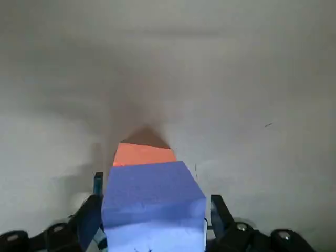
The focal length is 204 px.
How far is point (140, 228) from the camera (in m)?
0.110
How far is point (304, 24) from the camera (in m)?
0.232
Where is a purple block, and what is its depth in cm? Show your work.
Location: (151, 197)
Edge pixels: (102, 206), (205, 206)
Size in the image = 205 − 102 = 103 px
Physical size ≈ 5.7 cm
Distance from the camera = focal length × physical size / size in the image = 204 × 5.7 / 103 = 11.3 cm
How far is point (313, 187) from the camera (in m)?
0.279
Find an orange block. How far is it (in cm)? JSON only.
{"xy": [143, 154], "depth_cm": 20.1}
